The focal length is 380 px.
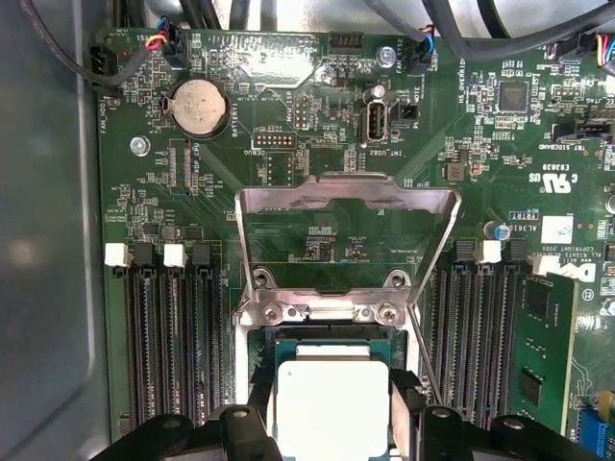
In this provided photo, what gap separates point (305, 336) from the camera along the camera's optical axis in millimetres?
154

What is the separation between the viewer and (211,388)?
0.519 feet

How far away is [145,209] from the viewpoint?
15.1 cm

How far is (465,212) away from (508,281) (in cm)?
3.3

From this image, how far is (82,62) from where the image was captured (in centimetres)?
13.8

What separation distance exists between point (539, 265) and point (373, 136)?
3.06 inches

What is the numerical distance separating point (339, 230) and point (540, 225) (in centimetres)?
8.5

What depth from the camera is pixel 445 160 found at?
6.07 inches

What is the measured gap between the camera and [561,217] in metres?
0.16

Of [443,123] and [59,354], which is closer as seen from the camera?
[59,354]

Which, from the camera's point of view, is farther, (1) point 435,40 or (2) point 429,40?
(1) point 435,40

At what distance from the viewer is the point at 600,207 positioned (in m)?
0.16

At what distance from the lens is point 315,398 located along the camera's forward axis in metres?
0.15

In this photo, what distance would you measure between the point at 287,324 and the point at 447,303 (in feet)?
0.22

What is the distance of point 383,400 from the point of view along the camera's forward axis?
0.15 metres

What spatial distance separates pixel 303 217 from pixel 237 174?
0.03 metres

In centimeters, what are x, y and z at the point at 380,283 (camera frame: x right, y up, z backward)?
(3.1, -2.0, -15.8)

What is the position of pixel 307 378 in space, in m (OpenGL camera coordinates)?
(0.001, -0.055, -0.146)

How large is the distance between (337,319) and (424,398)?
0.141 ft

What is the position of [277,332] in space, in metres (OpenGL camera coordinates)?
(-0.012, -0.039, -0.154)

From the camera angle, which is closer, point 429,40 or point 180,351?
point 429,40
